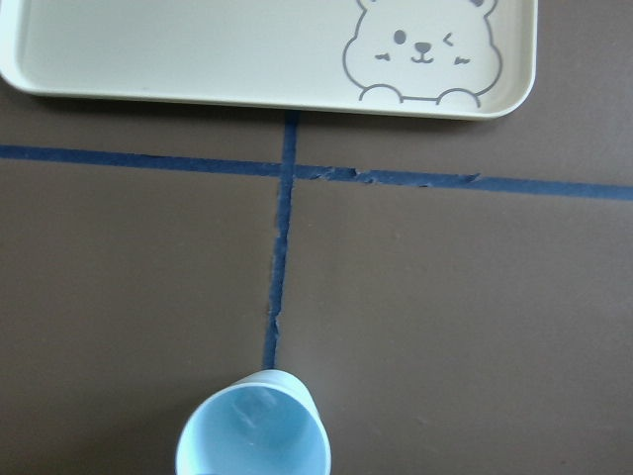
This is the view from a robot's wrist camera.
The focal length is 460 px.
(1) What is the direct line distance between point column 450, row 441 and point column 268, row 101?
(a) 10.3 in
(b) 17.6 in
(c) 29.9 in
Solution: (a) 10.3 in
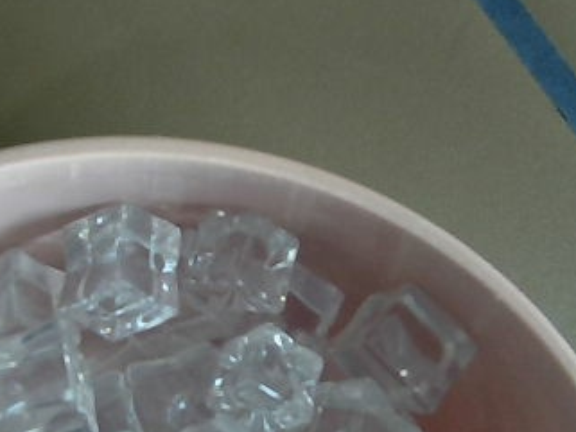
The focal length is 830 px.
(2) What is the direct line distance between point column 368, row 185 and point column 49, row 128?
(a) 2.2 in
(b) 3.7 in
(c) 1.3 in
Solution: (b) 3.7 in
